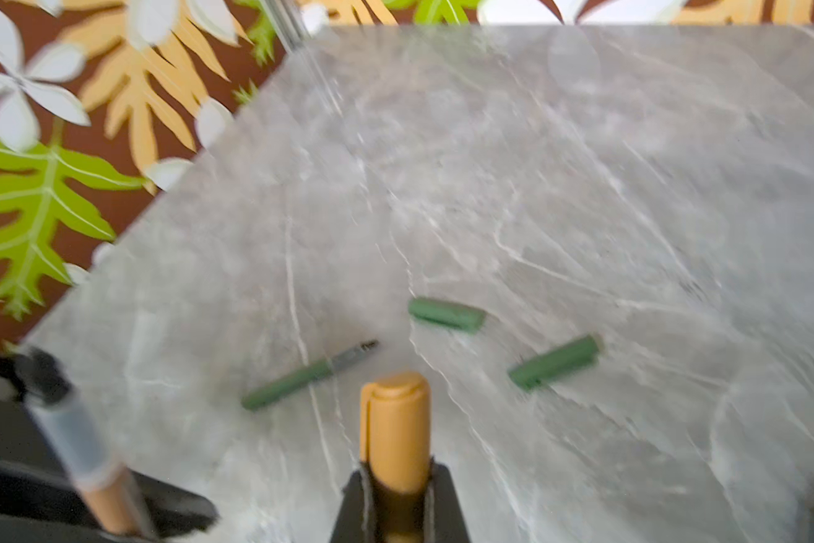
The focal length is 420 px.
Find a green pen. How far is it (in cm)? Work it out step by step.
Position in the image: (303, 379)
Opposite edges: (242, 405), (378, 343)
Size in the image = sqrt((378 - 242)**2 + (405 - 343)**2) = 149 px
True size ~ 12.3 cm
Depth = focal length * true size / size in the image = 420 * 12.3 / 149 = 34.7 cm
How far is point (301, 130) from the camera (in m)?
0.55
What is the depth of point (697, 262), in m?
0.28
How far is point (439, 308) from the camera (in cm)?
32.1
